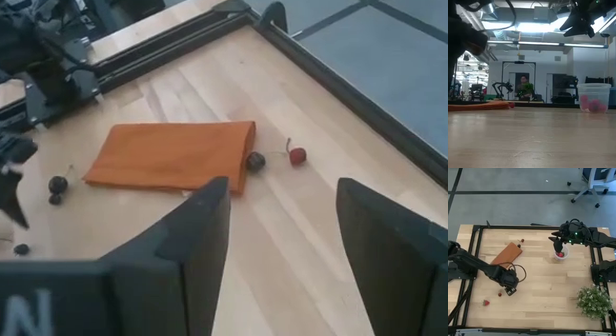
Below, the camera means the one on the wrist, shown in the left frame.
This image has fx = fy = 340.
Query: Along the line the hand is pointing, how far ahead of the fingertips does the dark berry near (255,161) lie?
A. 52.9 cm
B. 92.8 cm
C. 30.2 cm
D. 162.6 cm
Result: C.
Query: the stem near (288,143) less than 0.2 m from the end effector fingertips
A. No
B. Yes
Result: A.
